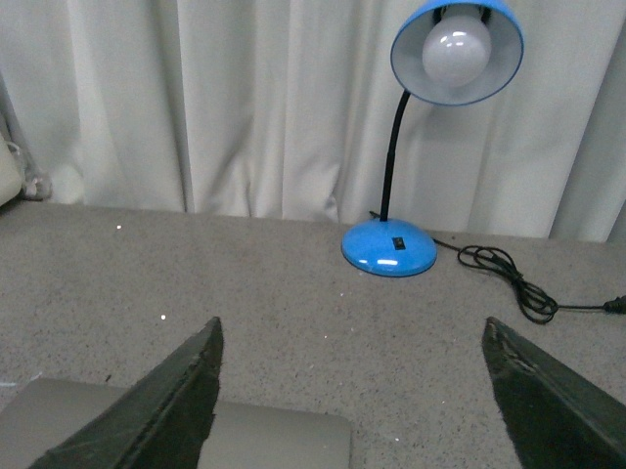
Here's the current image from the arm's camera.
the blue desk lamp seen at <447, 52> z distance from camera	35 cm.
